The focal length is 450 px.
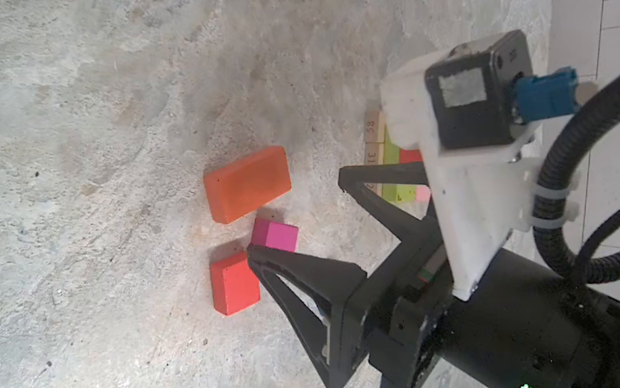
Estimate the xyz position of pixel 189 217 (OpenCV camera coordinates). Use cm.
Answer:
(-7.6, 1.4, 27.4)

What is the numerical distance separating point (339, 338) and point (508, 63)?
0.120m

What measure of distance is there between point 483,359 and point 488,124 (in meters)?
0.097

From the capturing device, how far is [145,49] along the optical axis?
0.799ft

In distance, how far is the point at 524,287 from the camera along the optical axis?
0.202 metres

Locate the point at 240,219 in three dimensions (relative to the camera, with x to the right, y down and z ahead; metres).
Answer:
(-0.049, 0.017, 0.304)

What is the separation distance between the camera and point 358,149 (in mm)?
396

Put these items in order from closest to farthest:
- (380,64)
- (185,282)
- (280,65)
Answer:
1. (185,282)
2. (280,65)
3. (380,64)

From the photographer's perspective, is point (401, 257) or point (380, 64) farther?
point (380, 64)

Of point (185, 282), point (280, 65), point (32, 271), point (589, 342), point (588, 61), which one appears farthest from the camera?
point (588, 61)

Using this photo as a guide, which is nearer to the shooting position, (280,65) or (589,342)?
(589,342)

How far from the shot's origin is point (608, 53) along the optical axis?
0.723 metres

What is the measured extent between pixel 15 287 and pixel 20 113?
0.078m

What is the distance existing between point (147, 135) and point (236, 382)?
17.5cm

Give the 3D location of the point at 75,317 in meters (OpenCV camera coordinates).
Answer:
(-0.125, 0.061, 0.226)

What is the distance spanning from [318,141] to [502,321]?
195 mm

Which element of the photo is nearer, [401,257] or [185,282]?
[401,257]

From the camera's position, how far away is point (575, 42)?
0.746m

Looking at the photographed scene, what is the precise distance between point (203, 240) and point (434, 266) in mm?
146

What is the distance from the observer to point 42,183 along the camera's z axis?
0.685 feet

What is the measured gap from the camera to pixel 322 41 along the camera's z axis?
35.0cm

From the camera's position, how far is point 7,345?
20.3cm

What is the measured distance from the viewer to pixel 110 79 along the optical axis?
23.0 cm
